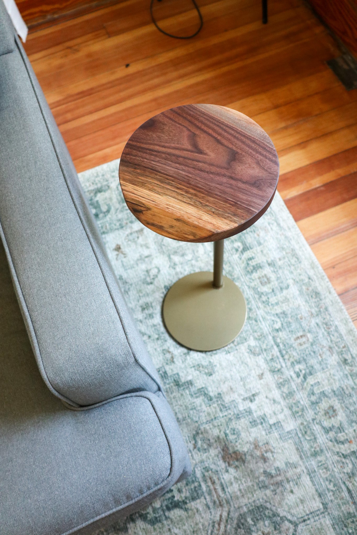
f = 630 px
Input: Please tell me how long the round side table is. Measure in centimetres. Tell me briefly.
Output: Roughly 56 cm.
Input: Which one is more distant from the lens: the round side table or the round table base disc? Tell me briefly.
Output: The round table base disc is deeper.
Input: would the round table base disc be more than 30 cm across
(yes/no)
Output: no
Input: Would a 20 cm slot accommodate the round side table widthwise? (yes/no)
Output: no
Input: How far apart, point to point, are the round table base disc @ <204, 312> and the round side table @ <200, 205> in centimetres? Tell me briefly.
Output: approx 53 cm
